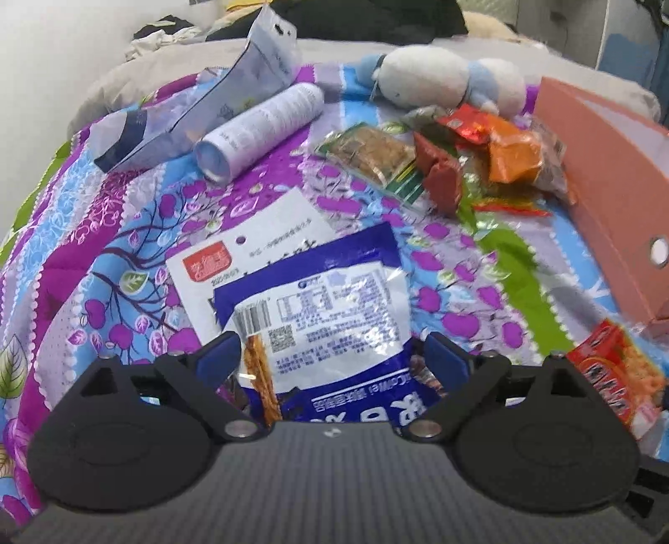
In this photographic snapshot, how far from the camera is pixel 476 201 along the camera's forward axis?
0.278m

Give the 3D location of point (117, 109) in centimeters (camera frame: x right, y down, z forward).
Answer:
(-46.7, -33.1, 49.1)

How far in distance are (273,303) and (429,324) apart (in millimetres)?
99

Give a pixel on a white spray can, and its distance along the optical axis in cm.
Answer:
(259, 129), 31.6 cm

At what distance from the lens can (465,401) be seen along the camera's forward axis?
6.9cm

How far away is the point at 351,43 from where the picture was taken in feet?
1.847

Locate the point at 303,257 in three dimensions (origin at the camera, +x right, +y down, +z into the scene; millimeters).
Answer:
(-18, -3, 181)

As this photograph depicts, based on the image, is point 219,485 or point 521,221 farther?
point 521,221

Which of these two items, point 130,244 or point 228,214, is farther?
point 228,214

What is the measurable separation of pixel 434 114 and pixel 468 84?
0.102 metres

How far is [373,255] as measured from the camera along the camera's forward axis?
0.176m

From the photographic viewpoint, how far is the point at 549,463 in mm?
40

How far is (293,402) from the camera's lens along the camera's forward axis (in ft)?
0.461

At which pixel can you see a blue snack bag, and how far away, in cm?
(325,318), 15.5 cm

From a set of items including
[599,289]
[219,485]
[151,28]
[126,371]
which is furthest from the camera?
[151,28]

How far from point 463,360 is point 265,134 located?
311 mm

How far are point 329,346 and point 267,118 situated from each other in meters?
0.281

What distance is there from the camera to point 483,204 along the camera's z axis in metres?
0.273

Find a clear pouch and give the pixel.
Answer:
[234, 96]

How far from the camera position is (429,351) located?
129mm

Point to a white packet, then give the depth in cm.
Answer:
[251,247], 22.6 cm
